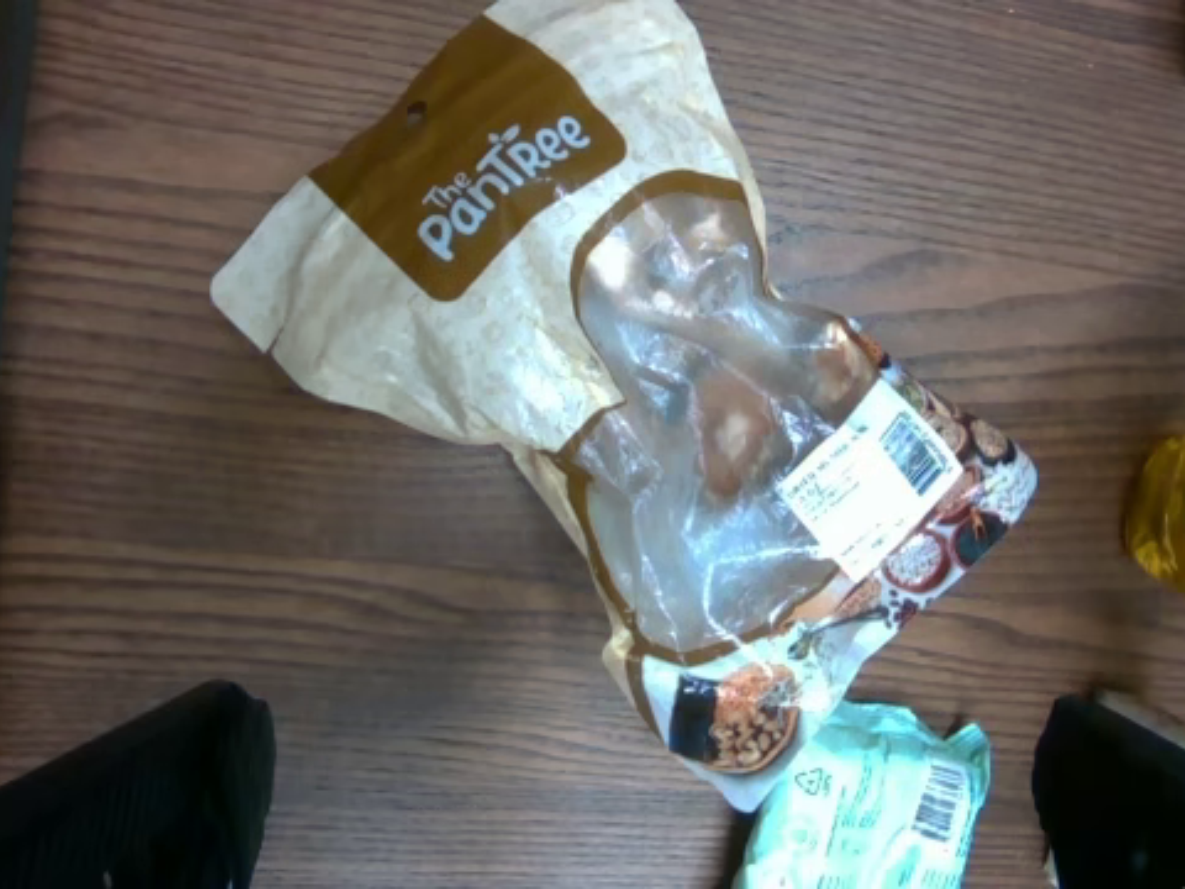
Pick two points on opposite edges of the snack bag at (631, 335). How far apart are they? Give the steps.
Physical size ~ 20.9 cm
Edge pixels: (396, 106), (912, 610)
Size in the image = sqrt((912 - 396)**2 + (610 - 106)**2) = 721 px
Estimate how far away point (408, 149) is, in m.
0.21
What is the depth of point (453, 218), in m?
0.20
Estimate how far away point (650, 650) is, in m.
0.23
